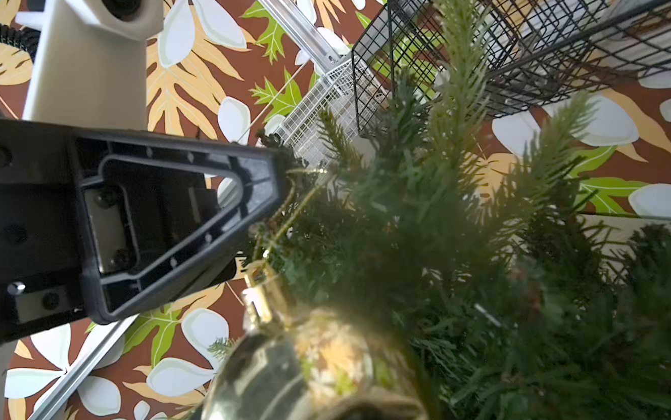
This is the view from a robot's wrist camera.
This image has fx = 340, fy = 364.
The z-distance from the camera to the surface at (x=35, y=376) is 58.1 cm.
The z-distance from the camera to the surface at (x=28, y=126) is 10.3 cm.
The z-distance from the camera to the surface at (x=199, y=389) is 67.4 cm.
